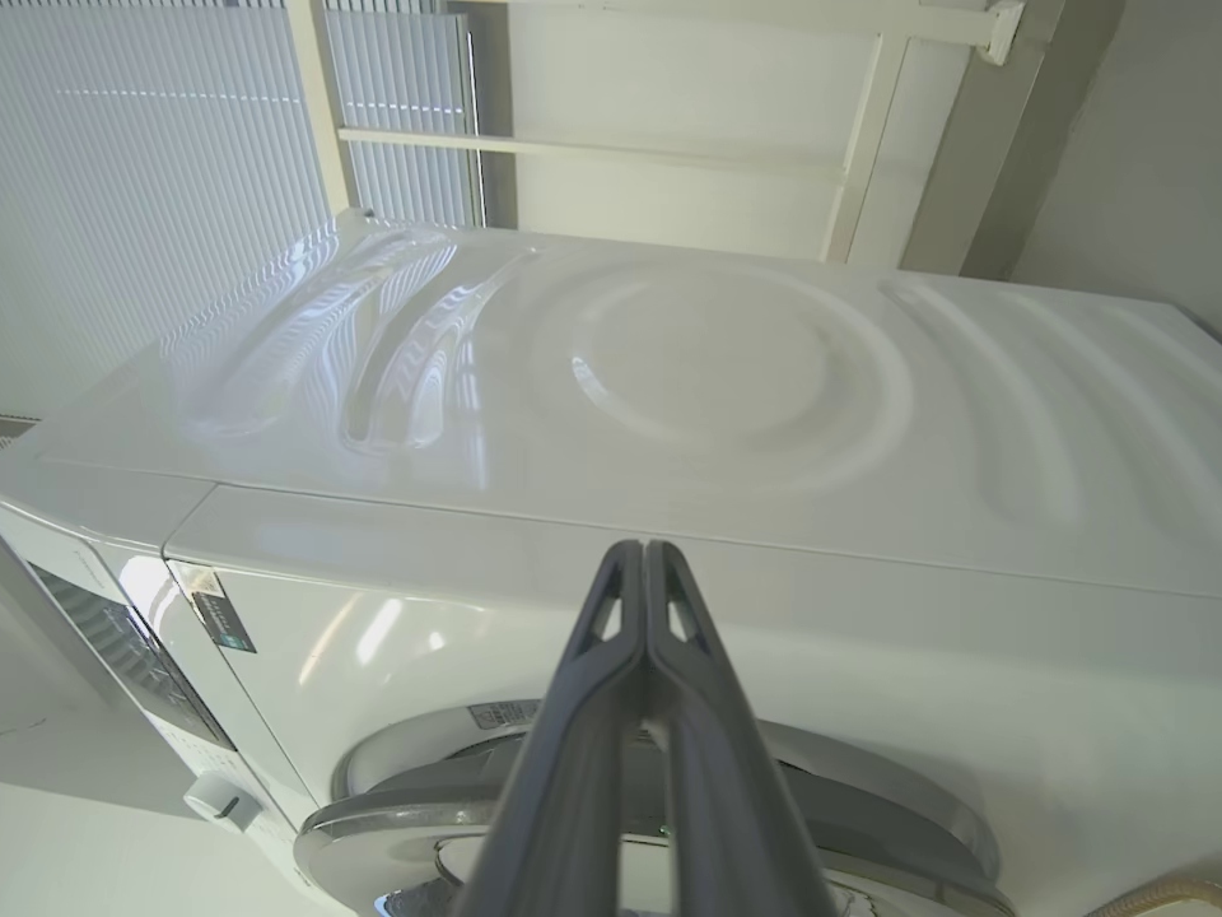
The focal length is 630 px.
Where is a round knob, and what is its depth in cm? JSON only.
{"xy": [217, 800], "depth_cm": 43.4}
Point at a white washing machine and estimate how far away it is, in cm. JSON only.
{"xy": [1071, 581], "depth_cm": 28.6}
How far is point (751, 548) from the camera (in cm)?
29.3
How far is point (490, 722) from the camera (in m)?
0.314
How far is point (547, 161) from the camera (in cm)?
100.8
